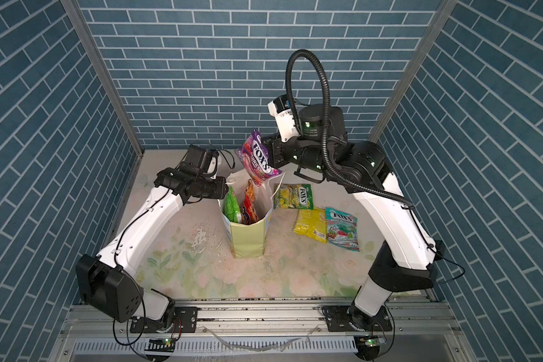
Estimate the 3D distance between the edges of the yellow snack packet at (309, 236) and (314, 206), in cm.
12.9
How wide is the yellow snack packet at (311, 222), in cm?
12.6
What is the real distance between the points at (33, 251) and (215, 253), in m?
0.53
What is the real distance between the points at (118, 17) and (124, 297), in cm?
85.5
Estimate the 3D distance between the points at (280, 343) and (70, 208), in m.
0.79
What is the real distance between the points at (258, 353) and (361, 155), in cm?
65.7
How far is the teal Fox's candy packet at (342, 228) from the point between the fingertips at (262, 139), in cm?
53.8
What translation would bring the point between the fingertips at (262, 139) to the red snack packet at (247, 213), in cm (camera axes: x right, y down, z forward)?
-3.3, 23.1, 25.3
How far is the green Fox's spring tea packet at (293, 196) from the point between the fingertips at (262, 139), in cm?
47.7
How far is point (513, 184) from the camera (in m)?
0.59
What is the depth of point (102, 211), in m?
0.95
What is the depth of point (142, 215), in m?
0.47
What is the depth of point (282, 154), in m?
0.51
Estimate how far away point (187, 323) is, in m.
0.74
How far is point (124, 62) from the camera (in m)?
0.91
